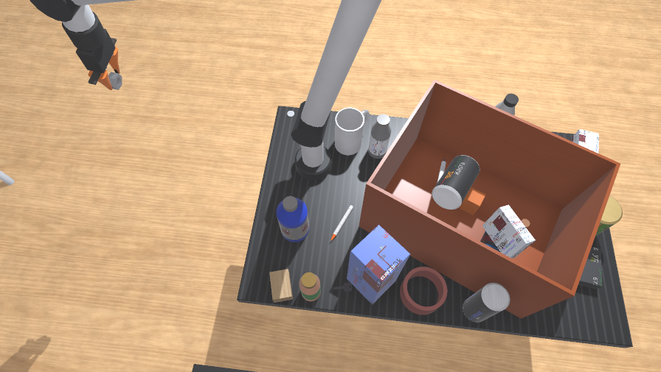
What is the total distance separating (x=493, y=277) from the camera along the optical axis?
2.680 ft

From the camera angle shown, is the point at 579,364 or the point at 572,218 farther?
the point at 579,364

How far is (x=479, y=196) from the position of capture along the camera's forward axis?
0.970 metres

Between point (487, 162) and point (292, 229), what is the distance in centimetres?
50.2

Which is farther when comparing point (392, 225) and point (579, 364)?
point (579, 364)

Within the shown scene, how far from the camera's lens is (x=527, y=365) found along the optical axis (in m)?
1.445

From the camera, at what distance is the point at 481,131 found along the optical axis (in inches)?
37.56

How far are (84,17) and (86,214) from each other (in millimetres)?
1177

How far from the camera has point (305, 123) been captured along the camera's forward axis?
34.33 inches

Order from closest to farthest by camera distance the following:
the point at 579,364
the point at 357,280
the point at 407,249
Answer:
the point at 357,280
the point at 407,249
the point at 579,364

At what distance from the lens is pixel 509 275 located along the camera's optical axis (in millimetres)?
775

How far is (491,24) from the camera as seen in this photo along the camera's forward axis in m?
2.183

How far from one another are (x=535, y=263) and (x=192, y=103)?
1.582 m

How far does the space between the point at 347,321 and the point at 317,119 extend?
91.0 cm

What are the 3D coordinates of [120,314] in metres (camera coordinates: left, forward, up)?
(0.755, 1.518, -0.463)

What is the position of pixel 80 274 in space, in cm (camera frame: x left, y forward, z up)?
(93.8, 158.5, -33.1)

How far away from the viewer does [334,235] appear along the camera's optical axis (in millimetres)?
977

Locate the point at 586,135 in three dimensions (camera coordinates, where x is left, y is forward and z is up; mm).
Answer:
(-649, 1068, 128)

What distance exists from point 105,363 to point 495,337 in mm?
1355

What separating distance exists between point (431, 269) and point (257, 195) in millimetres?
993

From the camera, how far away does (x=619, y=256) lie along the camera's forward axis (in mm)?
1621

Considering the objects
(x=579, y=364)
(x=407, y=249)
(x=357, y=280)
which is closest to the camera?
(x=357, y=280)
